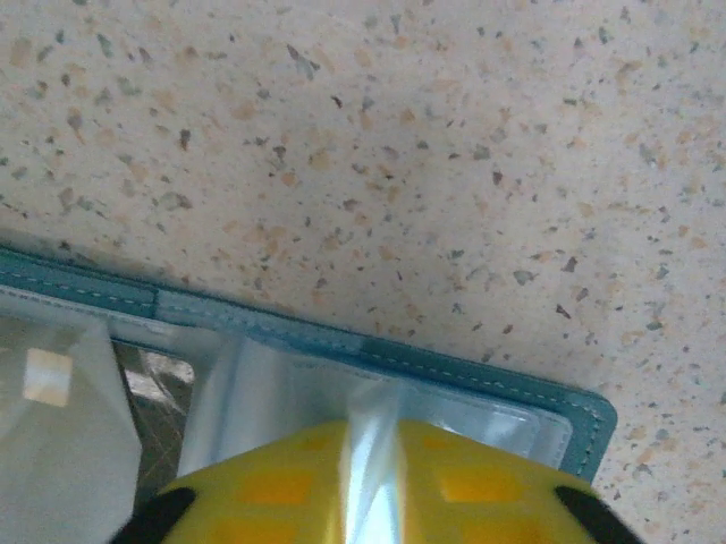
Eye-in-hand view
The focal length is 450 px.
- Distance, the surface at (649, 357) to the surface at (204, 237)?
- ~98 mm
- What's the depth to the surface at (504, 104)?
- ~82 mm
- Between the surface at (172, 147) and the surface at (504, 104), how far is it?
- ~62 mm
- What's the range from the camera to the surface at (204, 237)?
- ~87 mm
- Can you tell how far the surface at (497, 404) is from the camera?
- ~95 mm
